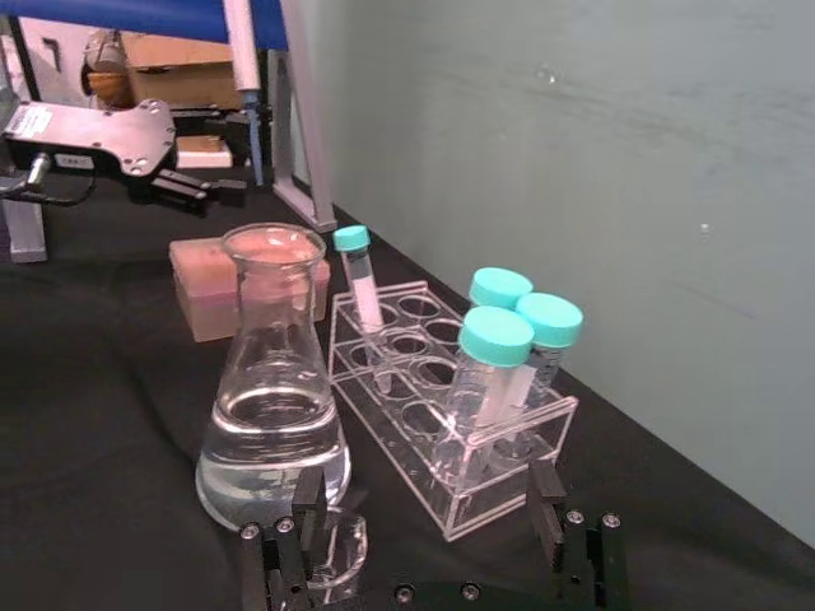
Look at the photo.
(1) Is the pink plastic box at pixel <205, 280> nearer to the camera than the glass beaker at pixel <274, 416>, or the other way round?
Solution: the glass beaker
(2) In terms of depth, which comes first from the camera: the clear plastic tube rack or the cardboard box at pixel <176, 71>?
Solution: the clear plastic tube rack
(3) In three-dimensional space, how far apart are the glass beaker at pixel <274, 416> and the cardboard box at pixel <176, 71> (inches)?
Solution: 68.0in
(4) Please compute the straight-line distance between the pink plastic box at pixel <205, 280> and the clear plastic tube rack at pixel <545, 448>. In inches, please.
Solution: 10.7in
